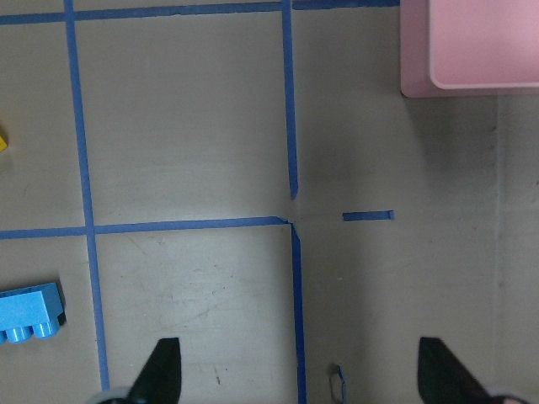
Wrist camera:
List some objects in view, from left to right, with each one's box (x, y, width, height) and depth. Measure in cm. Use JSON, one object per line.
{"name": "blue toy block", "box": [0, 283, 63, 61], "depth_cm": 43.5}
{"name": "pink plastic bin", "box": [401, 0, 138, 98], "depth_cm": 43.6}

